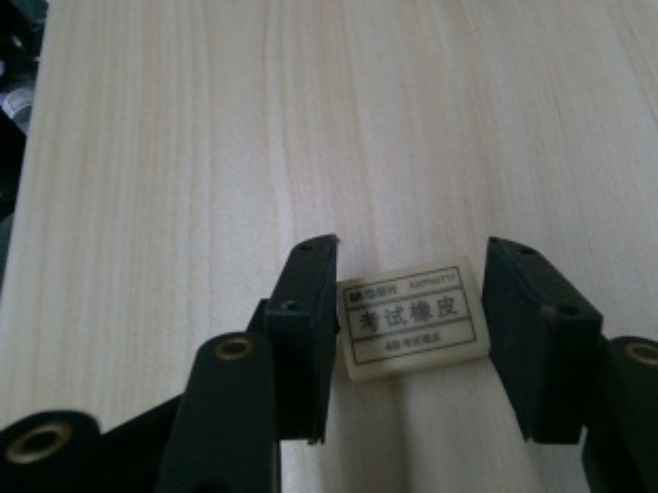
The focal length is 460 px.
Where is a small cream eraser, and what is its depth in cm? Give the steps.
Pixel: (411, 314)
Endpoints: (340, 333), (482, 305)
Span in the image = √((482 − 340)² + (333 − 305)²) = 145 px
Actual span ≈ 2.8 cm
Depth = focal length × actual span ÷ span in the image = 460 × 2.8 ÷ 145 = 8.9 cm
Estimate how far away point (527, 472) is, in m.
0.103
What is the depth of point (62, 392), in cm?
11.9
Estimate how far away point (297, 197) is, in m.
0.132
